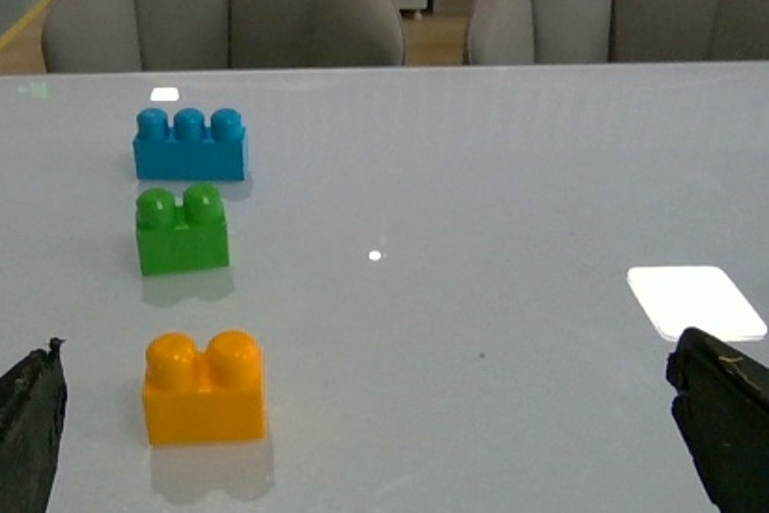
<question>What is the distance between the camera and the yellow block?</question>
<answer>381 mm</answer>
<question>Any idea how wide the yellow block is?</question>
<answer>61 mm</answer>
